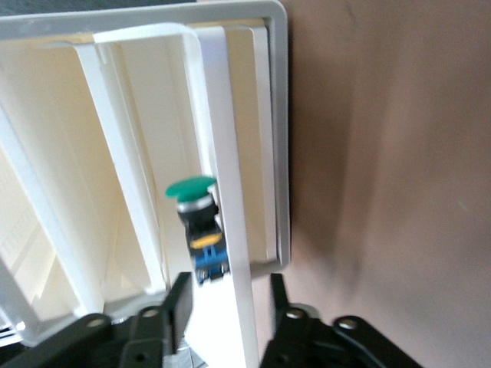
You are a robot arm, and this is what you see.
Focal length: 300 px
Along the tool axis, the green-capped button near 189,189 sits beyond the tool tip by 2.5 centimetres.
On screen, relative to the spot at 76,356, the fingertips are higher.
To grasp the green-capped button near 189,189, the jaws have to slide left.
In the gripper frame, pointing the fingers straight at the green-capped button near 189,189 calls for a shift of 2.6 centimetres to the left and 5.9 centimetres up.
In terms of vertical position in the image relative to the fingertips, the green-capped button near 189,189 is further up.
